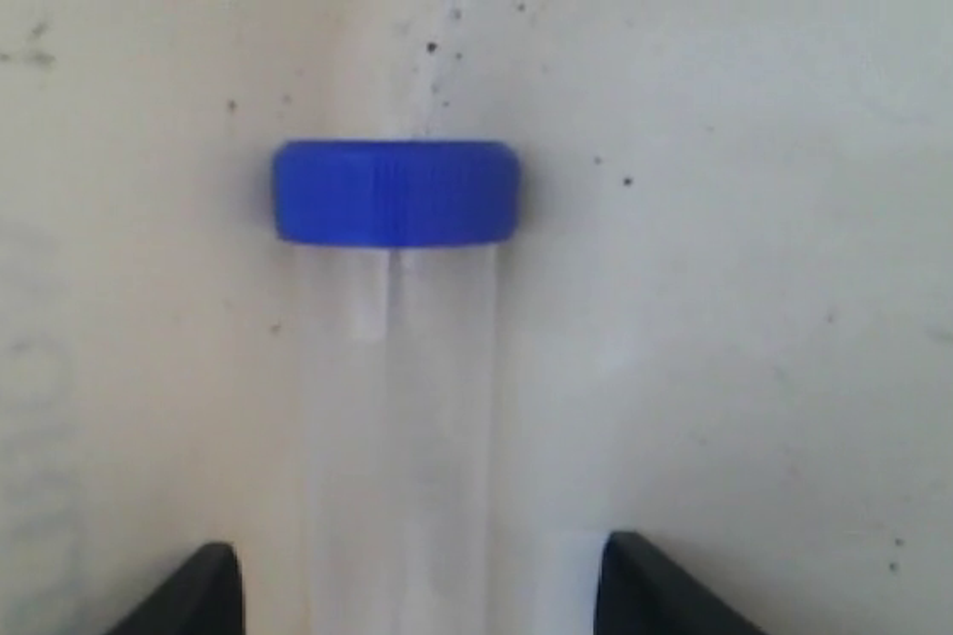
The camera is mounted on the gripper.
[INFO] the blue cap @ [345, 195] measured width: 1.2 cm
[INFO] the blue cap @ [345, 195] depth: 9.8 cm
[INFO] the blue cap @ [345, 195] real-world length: 3.1 cm
